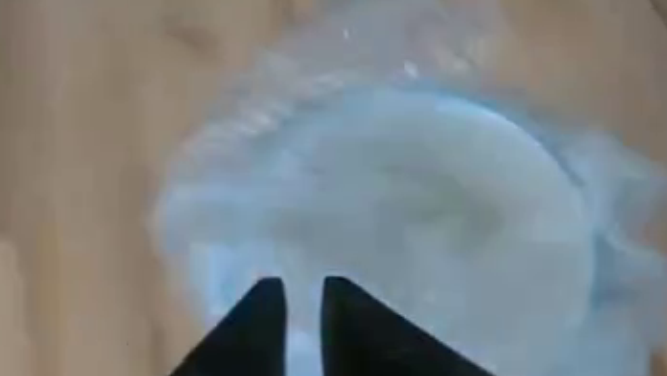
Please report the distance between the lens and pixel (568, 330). 24.1 cm
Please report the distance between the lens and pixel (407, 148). 28.1 cm
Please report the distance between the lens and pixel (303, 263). 25.9 cm
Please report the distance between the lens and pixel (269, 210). 27.2 cm
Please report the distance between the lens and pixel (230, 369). 6.8 cm
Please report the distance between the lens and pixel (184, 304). 25.2 cm
